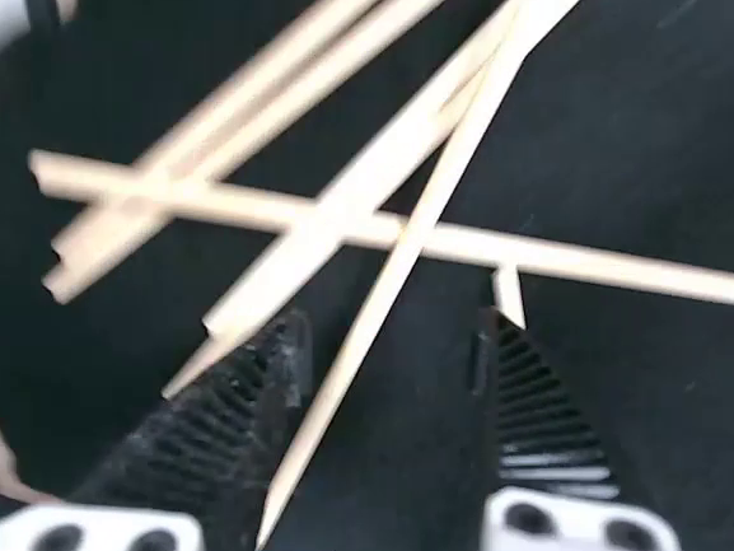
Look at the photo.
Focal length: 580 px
Question: Which has more distance from the camera: the spot at pixel <225, 365> or the spot at pixel <445, 481>?
A) the spot at pixel <225, 365>
B) the spot at pixel <445, 481>
Answer: B

Question: How far is the spot at pixel <126, 513> from where the picture was taken?
A) 2 cm
B) 5 cm
C) 3 cm
D) 8 cm
Answer: D

Question: how far away is the spot at pixel <648, 160> from the camera in this shot
A) 25 cm
B) 15 cm
Answer: B

Question: does the spot at pixel <406, 292> exceed 30 cm in distance from the camera
A) Yes
B) No
Answer: B

Question: How far is the spot at pixel <449, 401> from me, looking through this camera?
A) 17 cm
B) 27 cm
Answer: A

Question: What's the camera's distance to the spot at pixel <634, 261>?
A) 16 cm
B) 29 cm
Answer: A

Question: How far is the spot at pixel <648, 160> from the spot at pixel <449, 401>?
A) 8 cm
B) 5 cm
Answer: A

